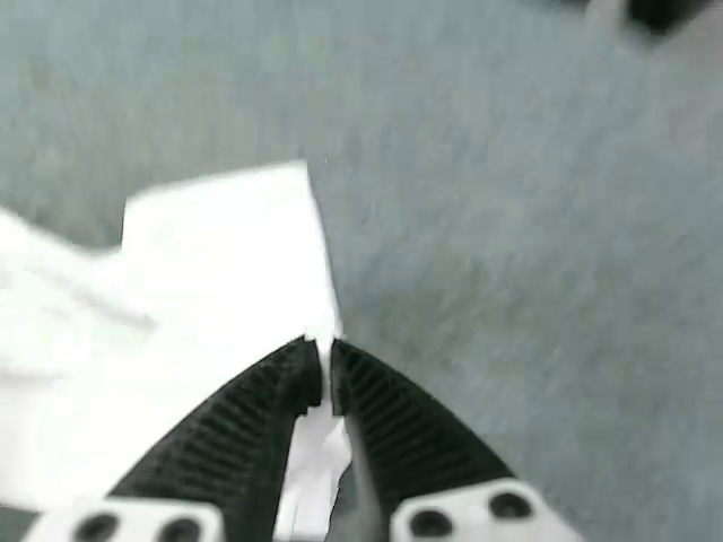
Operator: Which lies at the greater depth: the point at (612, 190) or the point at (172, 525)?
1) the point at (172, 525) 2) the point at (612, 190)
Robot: 2) the point at (612, 190)
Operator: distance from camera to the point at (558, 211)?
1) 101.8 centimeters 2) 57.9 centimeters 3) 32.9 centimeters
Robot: 3) 32.9 centimeters
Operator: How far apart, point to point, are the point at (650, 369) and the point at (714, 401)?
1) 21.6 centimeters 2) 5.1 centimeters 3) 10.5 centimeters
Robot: 2) 5.1 centimeters
